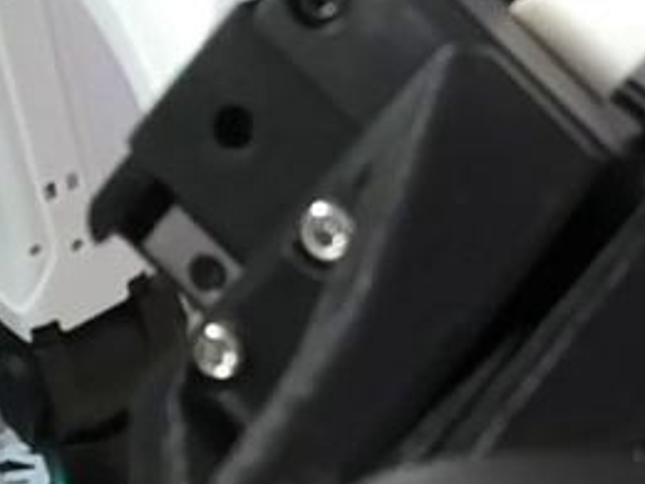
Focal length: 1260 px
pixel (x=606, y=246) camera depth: 0.137 m.
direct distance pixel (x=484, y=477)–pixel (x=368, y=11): 0.080 m.
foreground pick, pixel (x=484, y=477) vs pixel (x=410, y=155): Pixel (x=484, y=477).
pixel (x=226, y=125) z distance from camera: 0.167 m.
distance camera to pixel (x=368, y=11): 0.148 m.
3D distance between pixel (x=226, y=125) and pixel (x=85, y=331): 0.398 m.
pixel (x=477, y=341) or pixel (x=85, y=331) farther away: Pixel (x=85, y=331).
